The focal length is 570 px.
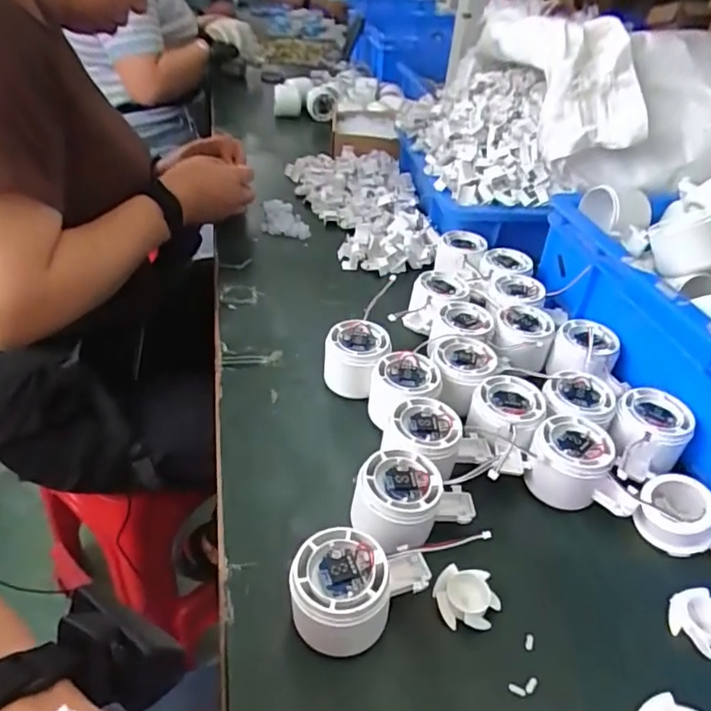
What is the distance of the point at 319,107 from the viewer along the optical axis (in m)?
1.08

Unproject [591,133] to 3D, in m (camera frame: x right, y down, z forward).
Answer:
(0.264, -0.249, 0.634)

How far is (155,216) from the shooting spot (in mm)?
625

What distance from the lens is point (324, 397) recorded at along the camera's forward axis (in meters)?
0.51

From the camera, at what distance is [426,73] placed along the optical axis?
4.341 feet

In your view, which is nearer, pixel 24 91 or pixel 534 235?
pixel 24 91

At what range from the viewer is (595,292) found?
55.2cm

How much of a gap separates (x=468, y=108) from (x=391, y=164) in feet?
0.50

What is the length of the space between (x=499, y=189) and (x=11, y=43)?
0.51 m

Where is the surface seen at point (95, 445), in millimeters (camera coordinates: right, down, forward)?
(-310, 107, 674)

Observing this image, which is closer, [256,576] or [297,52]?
[256,576]

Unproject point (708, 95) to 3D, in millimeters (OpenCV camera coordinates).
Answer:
(406, -299, 651)

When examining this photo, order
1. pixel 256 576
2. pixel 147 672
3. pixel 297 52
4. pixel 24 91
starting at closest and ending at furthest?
pixel 147 672, pixel 256 576, pixel 24 91, pixel 297 52

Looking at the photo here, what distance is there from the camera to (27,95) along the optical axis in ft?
1.58

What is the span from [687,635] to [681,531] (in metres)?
0.07

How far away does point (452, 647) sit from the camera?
0.35 metres

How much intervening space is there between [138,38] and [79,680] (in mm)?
1160

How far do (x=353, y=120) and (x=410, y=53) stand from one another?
1.201ft

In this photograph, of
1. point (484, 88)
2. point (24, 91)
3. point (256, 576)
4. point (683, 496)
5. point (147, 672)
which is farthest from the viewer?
point (484, 88)

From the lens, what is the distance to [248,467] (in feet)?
1.43

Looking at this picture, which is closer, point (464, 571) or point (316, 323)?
point (464, 571)

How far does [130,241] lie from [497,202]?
1.397ft

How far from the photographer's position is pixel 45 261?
0.53 m
